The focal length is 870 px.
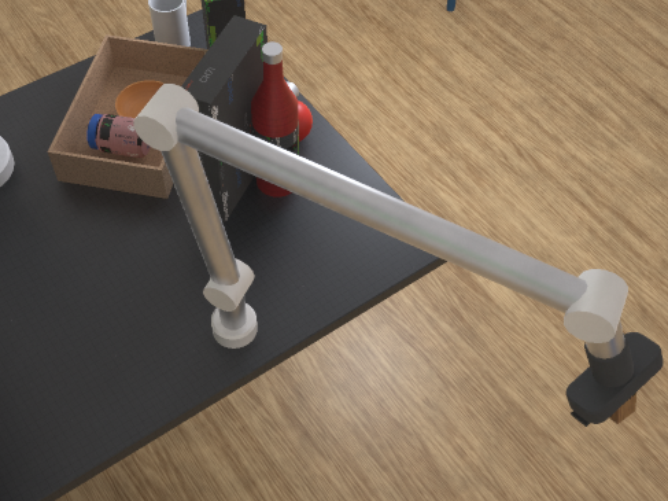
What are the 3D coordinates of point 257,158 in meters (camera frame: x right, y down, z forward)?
(-0.086, -0.102, 0.975)

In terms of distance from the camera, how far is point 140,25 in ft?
9.171

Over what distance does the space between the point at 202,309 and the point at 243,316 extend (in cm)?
10.4

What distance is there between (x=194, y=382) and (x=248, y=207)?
34.2cm

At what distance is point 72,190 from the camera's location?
4.995ft

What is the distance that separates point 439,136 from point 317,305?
49.92 inches

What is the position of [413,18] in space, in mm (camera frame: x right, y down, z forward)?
(256, -749, 2846)

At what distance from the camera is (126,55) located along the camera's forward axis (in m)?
1.671

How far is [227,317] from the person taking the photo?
1300 mm

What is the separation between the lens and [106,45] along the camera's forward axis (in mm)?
1640

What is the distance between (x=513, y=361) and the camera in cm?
212.4

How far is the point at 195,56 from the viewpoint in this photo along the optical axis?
1.641 meters

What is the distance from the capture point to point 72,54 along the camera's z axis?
106.73 inches

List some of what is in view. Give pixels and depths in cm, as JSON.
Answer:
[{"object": "bottle", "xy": [275, 111], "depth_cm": 136.5}, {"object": "jar", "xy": [115, 136], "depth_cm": 151.6}, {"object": "mug", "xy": [169, 17], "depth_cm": 164.8}]

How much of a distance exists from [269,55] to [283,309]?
39.4 cm

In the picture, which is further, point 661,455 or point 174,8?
point 661,455

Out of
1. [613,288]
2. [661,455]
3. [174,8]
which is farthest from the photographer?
[661,455]
